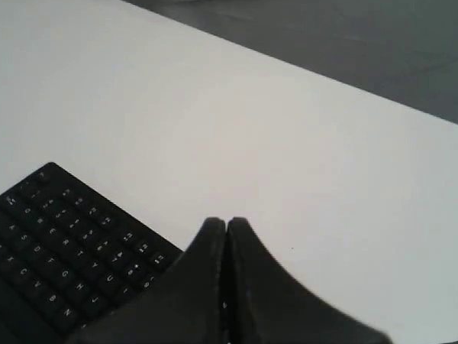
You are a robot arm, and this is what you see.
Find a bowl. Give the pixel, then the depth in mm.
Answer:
not in view
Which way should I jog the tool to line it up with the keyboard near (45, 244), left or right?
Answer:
left
